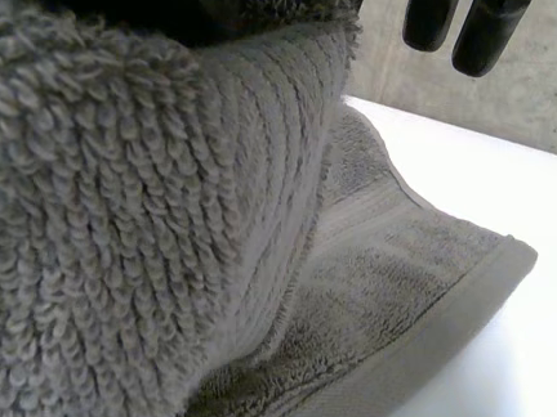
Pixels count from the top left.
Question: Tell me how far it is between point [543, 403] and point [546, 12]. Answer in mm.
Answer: 427mm

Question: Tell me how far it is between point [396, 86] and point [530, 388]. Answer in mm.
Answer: 441mm

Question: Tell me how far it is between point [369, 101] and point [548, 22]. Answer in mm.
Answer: 219mm

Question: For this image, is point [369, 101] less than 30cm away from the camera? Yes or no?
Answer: no

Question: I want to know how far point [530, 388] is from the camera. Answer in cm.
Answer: 26.3cm

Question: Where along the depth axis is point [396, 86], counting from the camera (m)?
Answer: 0.629m

